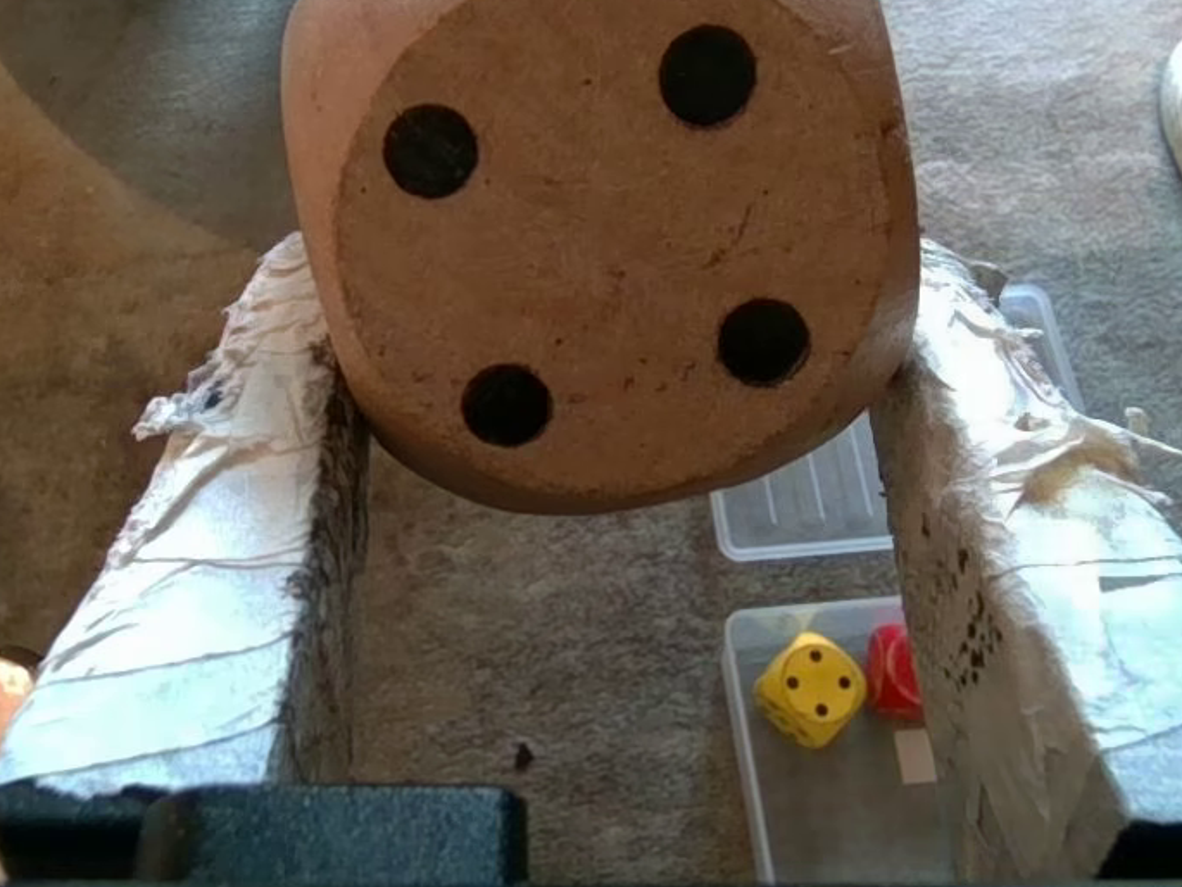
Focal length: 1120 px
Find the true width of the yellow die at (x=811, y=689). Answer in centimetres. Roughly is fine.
5 centimetres
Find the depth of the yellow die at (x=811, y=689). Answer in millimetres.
674 millimetres
